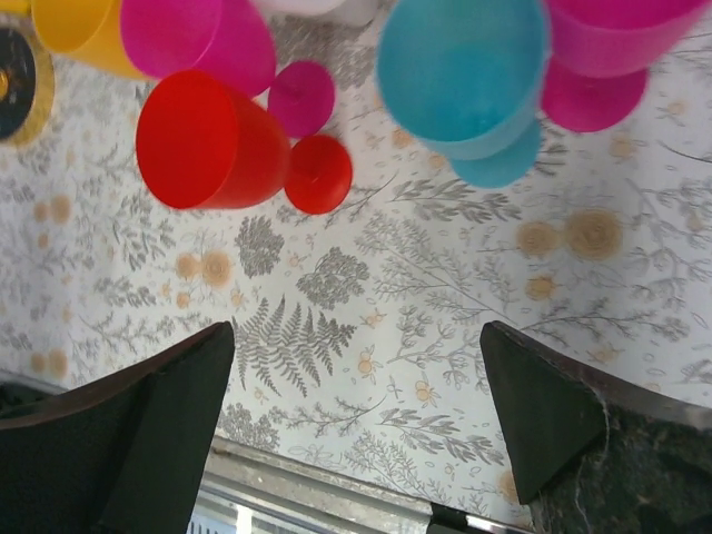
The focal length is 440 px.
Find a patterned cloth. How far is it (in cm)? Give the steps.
Location: (357, 306)
Endpoints: (356, 30), (356, 476)
Size in the image = 476 − 30 = 446 px
Physical size ≈ 41.6 cm
Distance from the camera = focal length × physical size / size in the image = 440 × 41.6 / 446 = 41.0 cm
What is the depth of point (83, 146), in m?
0.539
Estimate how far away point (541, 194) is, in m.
0.343
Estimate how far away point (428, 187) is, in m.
0.377
